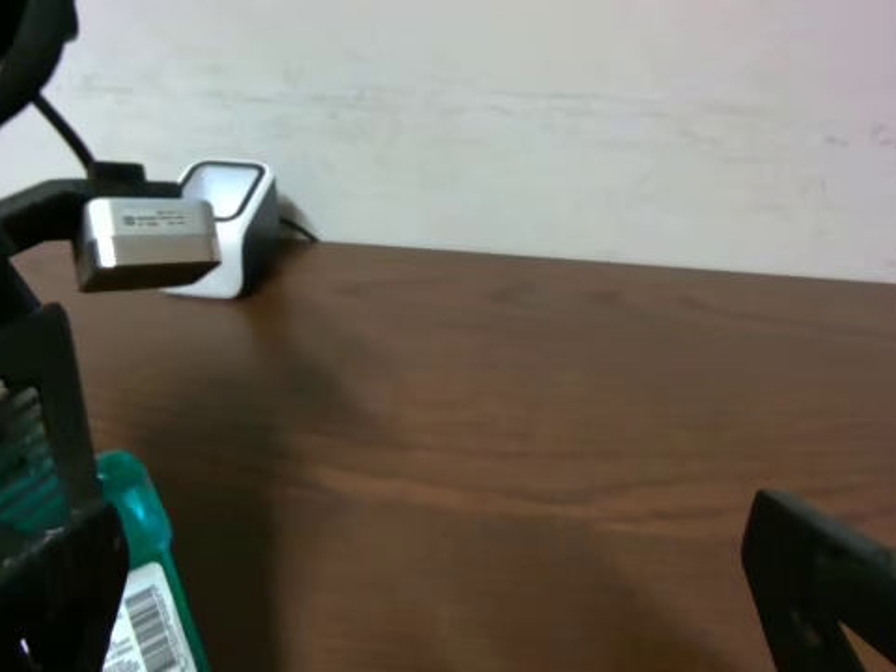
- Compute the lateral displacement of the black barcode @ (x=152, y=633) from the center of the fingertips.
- Something like 84 mm left.
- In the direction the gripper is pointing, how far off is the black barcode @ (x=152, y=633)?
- 57 mm in the pointing direction.
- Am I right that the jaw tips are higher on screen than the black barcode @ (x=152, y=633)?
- Yes.
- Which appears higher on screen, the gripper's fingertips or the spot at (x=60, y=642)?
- In the shot, the gripper's fingertips appear higher than the spot at (x=60, y=642).
